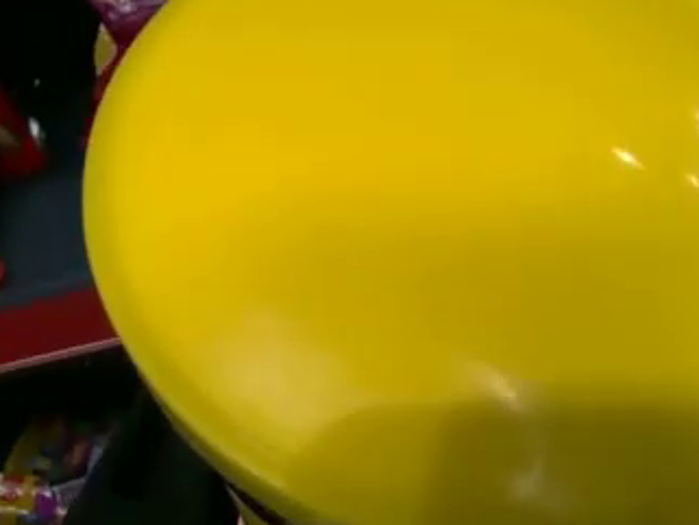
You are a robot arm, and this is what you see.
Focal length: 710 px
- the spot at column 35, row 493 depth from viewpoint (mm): 773
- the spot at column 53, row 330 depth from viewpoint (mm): 419
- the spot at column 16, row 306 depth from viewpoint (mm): 423
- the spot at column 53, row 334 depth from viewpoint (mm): 419
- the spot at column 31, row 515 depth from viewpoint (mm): 753
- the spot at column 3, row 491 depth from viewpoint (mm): 780
